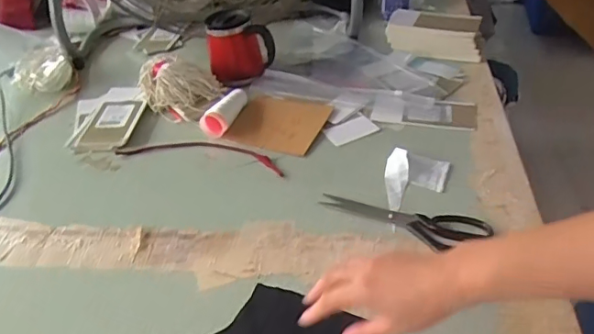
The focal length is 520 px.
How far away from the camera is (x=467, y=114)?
83.3 centimetres

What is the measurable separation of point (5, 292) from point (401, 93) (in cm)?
63.3

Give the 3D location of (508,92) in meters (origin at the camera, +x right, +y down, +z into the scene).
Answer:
(0.570, -0.202, 1.414)

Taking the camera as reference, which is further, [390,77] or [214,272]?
[390,77]

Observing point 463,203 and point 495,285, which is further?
point 463,203

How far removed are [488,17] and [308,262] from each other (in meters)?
1.412

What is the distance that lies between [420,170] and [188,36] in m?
0.547

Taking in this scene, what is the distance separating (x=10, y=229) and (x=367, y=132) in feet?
1.690

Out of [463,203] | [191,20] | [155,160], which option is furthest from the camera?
[191,20]

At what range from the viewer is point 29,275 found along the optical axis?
62.5 cm

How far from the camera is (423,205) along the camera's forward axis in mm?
680

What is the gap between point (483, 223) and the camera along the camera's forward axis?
64.7 centimetres

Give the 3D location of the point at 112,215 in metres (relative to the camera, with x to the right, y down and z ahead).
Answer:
(-0.270, 0.070, 0.765)

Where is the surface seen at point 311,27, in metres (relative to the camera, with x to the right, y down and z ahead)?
(0.029, -0.280, 1.057)

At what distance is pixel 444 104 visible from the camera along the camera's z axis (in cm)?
85.1

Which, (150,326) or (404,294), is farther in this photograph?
(150,326)

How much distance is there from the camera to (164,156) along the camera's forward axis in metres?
0.772

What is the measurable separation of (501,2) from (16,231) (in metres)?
2.096

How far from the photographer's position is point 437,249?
0.625m

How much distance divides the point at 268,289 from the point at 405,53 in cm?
53.2

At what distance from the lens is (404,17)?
0.934 m

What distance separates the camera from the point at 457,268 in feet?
1.324

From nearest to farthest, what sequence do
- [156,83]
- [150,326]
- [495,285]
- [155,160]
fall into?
[495,285] → [150,326] → [155,160] → [156,83]
